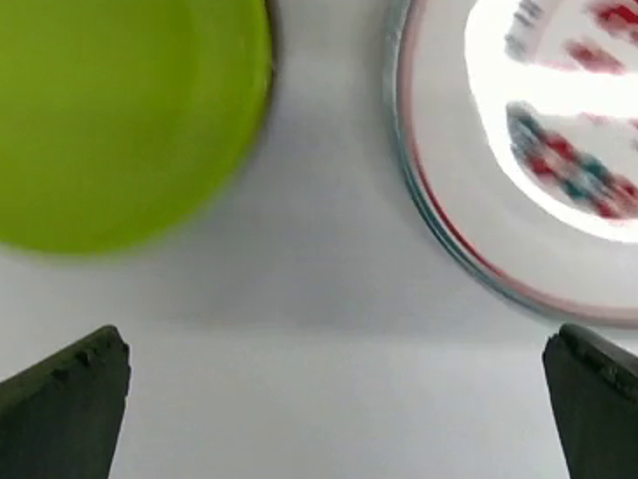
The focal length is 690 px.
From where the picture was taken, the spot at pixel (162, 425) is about 0.310 m away.
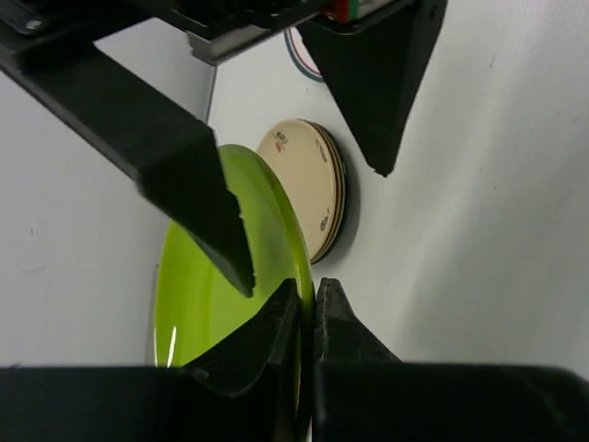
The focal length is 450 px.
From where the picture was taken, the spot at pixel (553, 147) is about 0.284 m away.
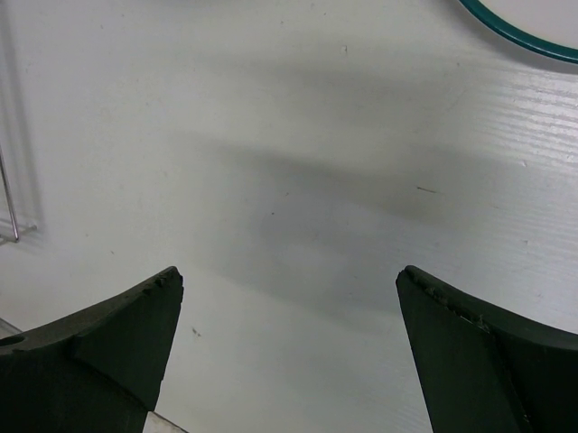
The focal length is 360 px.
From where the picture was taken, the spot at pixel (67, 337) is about 0.079 m away.
